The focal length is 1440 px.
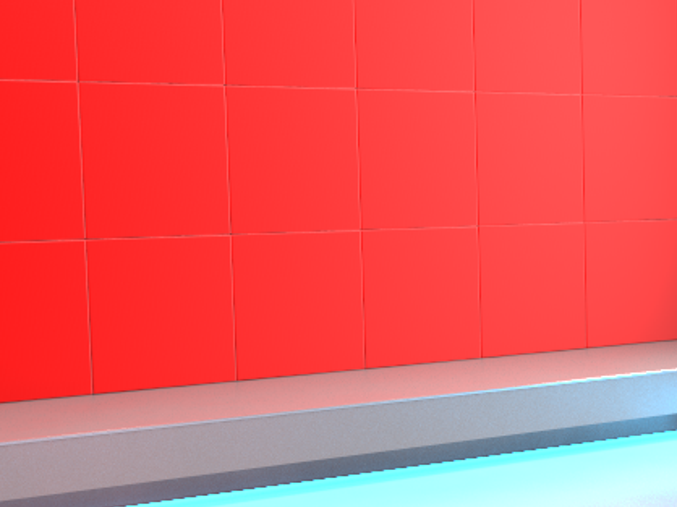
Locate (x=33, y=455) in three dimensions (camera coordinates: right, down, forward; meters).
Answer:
(-0.79, 0.53, 3.80)

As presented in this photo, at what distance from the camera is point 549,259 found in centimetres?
554

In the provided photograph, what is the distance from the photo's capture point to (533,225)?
550cm

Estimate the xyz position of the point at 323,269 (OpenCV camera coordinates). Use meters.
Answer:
(-0.05, 0.06, 5.08)

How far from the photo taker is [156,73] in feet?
15.7

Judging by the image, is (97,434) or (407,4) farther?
(407,4)

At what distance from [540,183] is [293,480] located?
1.75 m

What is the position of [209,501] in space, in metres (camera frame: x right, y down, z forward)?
(-0.37, 0.71, 4.14)

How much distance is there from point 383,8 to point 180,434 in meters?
1.91

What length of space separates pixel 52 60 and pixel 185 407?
119 centimetres

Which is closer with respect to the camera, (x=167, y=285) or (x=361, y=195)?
(x=167, y=285)

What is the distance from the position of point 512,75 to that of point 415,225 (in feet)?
2.34

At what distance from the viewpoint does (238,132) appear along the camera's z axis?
4.92m

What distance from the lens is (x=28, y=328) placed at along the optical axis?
4.60m

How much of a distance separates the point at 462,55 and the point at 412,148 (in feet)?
1.34

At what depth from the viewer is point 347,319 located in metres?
5.13

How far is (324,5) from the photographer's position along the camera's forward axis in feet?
16.6

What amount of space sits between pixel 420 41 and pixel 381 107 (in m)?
0.29

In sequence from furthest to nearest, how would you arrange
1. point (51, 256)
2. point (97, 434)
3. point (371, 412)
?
point (51, 256) → point (371, 412) → point (97, 434)

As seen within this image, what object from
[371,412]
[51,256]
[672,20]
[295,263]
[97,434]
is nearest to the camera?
[97,434]

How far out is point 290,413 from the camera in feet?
13.6

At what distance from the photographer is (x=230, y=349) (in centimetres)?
492

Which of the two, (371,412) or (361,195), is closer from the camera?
(371,412)
